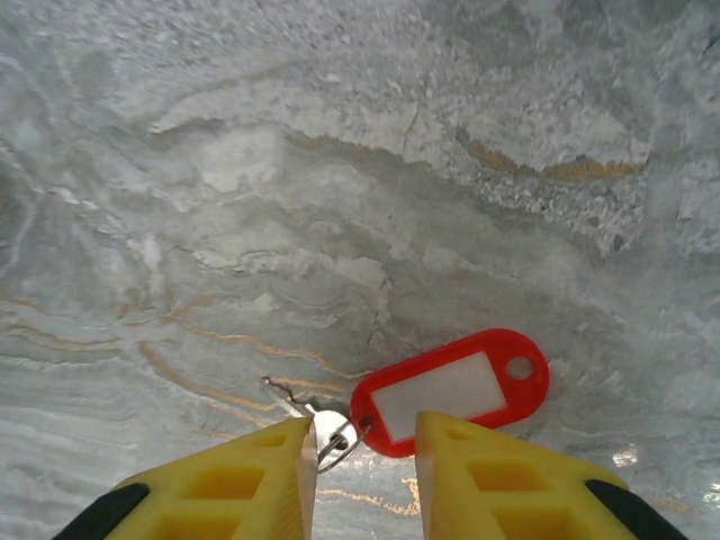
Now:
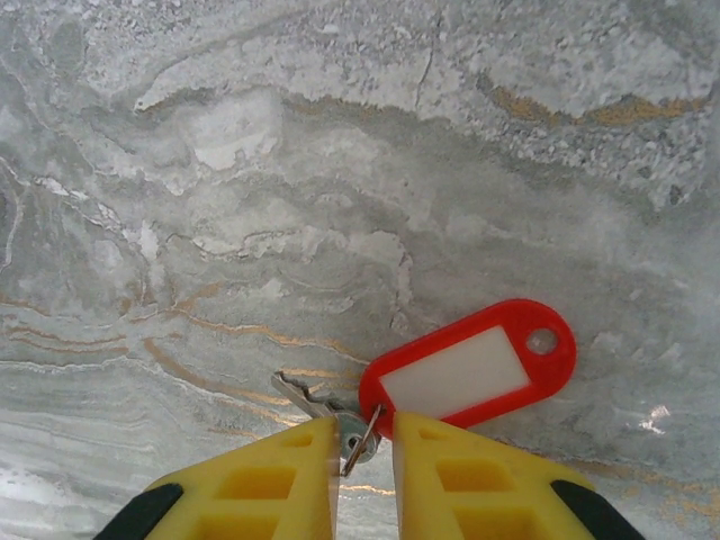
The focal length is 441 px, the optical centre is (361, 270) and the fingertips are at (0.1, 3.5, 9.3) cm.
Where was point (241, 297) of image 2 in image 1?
[234, 308]
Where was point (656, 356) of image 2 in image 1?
[599, 381]
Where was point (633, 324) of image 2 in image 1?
[581, 352]
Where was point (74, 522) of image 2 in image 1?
[52, 517]
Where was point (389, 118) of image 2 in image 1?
[379, 159]
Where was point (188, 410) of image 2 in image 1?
[175, 411]
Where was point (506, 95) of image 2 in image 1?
[480, 147]
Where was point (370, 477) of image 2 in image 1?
[342, 482]
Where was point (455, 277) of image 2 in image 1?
[428, 302]
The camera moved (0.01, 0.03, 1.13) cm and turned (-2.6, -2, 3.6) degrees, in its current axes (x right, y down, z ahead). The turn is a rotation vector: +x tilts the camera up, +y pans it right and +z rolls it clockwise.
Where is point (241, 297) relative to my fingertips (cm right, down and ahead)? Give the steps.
Match in image 1: (234, 308)
Lens distortion: small
Without the rotation = (234, 308) rotated by (2.6, 2, -3.6) degrees = (253, 295)
Disparity in x = 253 - 241 = 12 px
Pixels from centre = 253 - 361 = -108 px
Depth = (focal length · move right - pixels from centre · move ahead) / disparity = (441 · 0.01 - (-108) · 1.13) / 12 = (4.41 - (-122.04)) / 12 = 126.45 / 12 = 10.5 cm
Right of the camera = (x - centre x) · depth / focal length = (241 - 361) · 10.5 / 441 = -2.9 cm
Down from the camera = (y - centre y) · depth / focal length = (297 - 270) · 10.5 / 441 = 0.6 cm
Offset = (right, down, depth) - fingertips = (-2.9, 0.6, 10.5) - (0.1, 3.5, 9.3) = (-3.0, -2.9, 1.2) cm
Would closing now pinch that exact spot? no
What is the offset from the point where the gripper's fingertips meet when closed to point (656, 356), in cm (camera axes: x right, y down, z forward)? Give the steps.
Match in image 1: (599, 381)
Lens distortion: small
Without the rotation = (599, 381) rotated by (2.6, 2, -3.6) degrees = (623, 346)
Disparity in x = 623 - 656 = -33 px
Pixels from centre = 623 - 361 = 262 px
Depth = (focal length · move right - pixels from centre · move ahead) / disparity = (441 · 0.01 - 262 · 1.13) / (-33) = (4.41 - 296.06) / (-33) = -291.65 / (-33) = 8.8 cm
Right of the camera = (x - centre x) · depth / focal length = (656 - 361) · 8.8 / 441 = 5.9 cm
Down from the camera = (y - centre y) · depth / focal length = (356 - 270) · 8.8 / 441 = 1.7 cm
Offset = (right, down, depth) - fingertips = (5.9, 1.7, 8.8) - (0.1, 3.5, 9.3) = (5.8, -1.8, -0.5) cm
Would closing now pinch that exact spot? no
